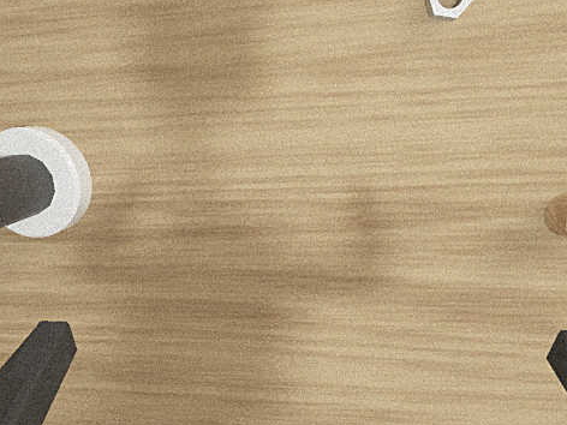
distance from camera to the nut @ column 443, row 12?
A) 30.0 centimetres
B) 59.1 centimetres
A
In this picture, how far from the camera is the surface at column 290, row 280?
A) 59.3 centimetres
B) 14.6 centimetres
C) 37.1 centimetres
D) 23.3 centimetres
C
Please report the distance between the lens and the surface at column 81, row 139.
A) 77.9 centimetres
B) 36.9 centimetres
B
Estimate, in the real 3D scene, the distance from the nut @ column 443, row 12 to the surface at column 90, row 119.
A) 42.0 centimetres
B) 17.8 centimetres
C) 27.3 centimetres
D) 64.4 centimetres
C
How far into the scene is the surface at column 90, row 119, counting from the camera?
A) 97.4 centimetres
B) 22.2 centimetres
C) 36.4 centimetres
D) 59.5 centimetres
C
